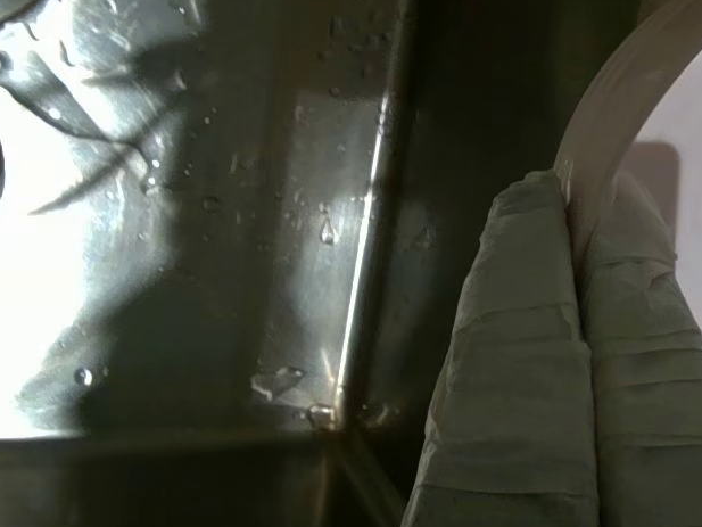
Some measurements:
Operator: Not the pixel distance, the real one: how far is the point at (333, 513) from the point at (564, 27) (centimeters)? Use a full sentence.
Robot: The distance separating the point at (333, 513) and the point at (564, 27) is roughly 30.4cm.
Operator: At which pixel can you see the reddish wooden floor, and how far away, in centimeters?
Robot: No reddish wooden floor in view, so I can't say.
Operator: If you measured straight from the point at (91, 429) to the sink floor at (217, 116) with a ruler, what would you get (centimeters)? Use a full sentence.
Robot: The segment joining the point at (91, 429) and the sink floor at (217, 116) has a length of 19.2cm.
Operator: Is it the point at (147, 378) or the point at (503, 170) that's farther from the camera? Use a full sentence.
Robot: Of the point at (147, 378) and the point at (503, 170), the more distant from the viewpoint is the point at (147, 378).
